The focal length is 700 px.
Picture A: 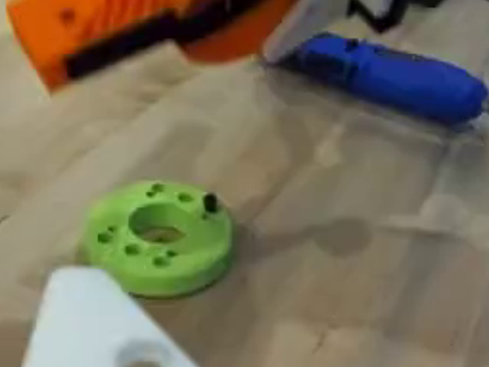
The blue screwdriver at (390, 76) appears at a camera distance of 56.9 centimeters.
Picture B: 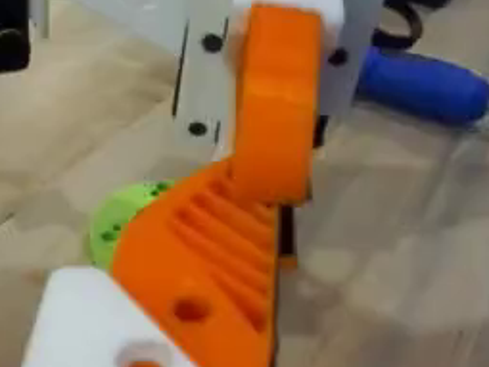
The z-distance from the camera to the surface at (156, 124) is 54.2 centimeters.
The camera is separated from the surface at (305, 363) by 36.4 centimeters.
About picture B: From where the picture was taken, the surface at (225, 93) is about 26.5 centimeters away.
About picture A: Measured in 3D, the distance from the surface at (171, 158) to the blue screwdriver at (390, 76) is 19.5 centimeters.
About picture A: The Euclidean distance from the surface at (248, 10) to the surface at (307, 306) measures 17.2 centimeters.
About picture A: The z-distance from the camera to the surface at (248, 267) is 41.8 centimeters.
